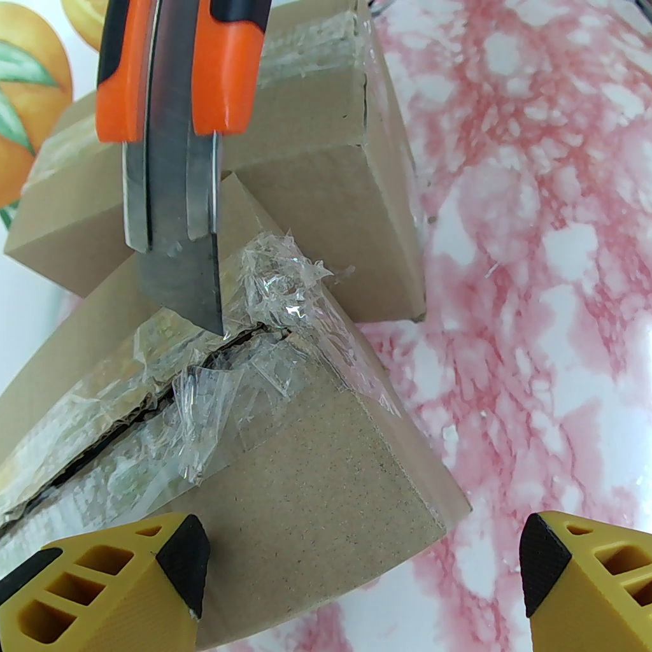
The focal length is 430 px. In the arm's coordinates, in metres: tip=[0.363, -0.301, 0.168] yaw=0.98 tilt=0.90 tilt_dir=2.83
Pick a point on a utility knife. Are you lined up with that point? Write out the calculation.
Utility knife: pixel (177, 191)
Going straight down, the gripper lands at: (338, 526)
Offset right in the picture ≈ -0.011 m
Offset up in the picture ≈ 0.056 m
Picture right, in the arm's axes = (cos(yaw), sin(yaw)) = (cos(0.98), sin(0.98)) = (0.557, 0.830)
Picture up, in the arm's axes = (-sin(yaw), cos(yaw)) = (-0.830, 0.557)
Move = offset right × picture right + offset up × picture up = -0.011 × (0.557, 0.830) + 0.056 × (-0.830, 0.557) = (-0.053, 0.022) m
Target = tip + move = (0.363, -0.301) + (-0.053, 0.022) = (0.310, -0.279) m
Length of the move = √((-0.053)² + 0.022²) = 0.057 m
Lined up (within 0.02 m)? 0.057 ≥ 0.02, so no
